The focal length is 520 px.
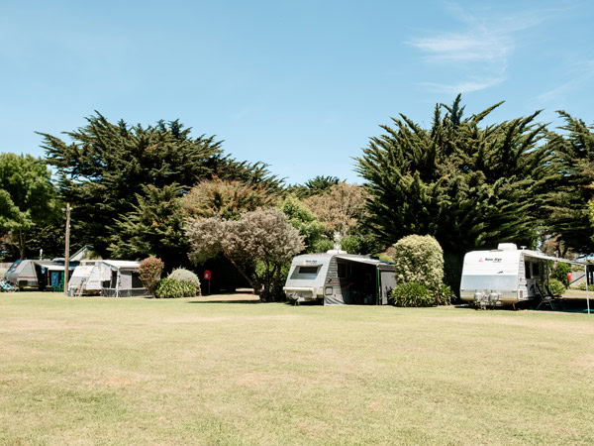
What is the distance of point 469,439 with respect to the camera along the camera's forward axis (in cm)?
510

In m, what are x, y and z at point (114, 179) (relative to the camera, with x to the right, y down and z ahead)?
(-13.63, -3.21, 39.03)

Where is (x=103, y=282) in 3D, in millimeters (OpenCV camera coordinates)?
(-12143, 3758, 32812)

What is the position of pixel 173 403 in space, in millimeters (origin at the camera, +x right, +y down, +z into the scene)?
(-1501, 2200, 6367)

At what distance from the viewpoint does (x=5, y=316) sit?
1759cm

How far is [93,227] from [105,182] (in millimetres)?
3724

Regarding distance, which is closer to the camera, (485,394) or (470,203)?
(485,394)

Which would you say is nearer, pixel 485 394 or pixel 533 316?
pixel 485 394

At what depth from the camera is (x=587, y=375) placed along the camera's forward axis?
26.6ft

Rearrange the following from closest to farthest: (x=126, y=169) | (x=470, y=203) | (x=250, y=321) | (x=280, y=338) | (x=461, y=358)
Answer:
(x=461, y=358)
(x=280, y=338)
(x=250, y=321)
(x=470, y=203)
(x=126, y=169)

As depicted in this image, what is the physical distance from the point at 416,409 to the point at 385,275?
20562 millimetres

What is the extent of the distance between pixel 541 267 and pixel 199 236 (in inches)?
652

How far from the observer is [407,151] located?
28594 millimetres

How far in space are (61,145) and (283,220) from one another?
24407 millimetres

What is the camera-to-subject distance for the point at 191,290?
3234 cm

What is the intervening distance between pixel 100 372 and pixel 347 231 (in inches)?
1761

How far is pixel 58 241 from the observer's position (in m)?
62.4

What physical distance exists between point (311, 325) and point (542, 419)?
32.2 feet

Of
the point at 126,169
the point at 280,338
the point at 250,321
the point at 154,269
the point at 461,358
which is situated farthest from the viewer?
the point at 126,169

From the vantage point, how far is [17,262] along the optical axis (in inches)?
1625

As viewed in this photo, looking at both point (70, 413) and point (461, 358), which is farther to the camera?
point (461, 358)

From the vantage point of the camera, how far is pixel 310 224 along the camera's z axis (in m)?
38.8

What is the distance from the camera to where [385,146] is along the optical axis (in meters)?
29.8
